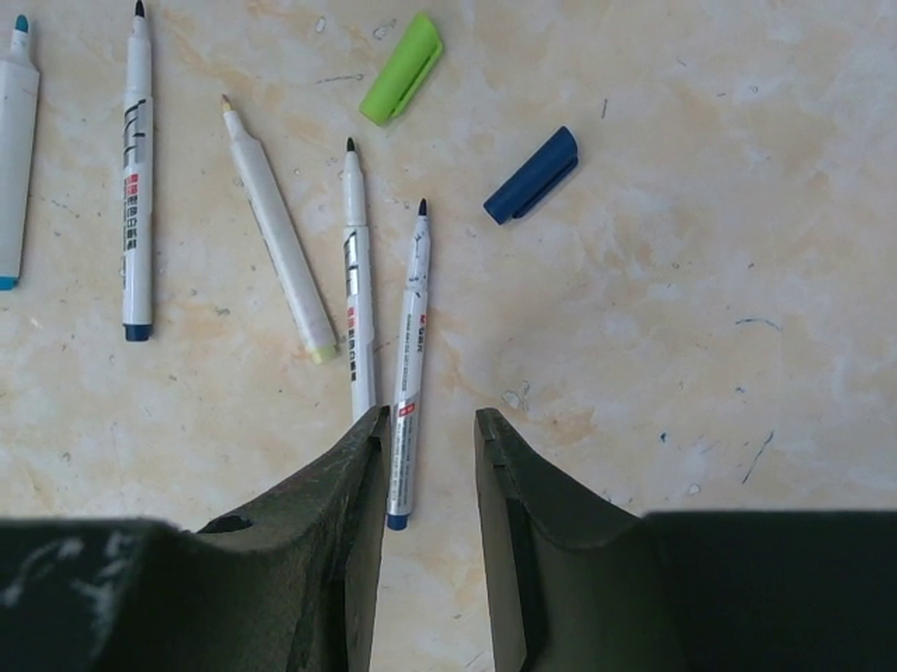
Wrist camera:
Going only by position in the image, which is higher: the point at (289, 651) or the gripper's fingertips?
the gripper's fingertips
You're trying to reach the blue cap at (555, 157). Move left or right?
right
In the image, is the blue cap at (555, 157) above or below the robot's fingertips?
above
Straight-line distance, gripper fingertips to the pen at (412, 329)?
7.4 cm
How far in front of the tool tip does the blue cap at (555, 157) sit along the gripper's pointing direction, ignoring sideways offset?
10.3 cm
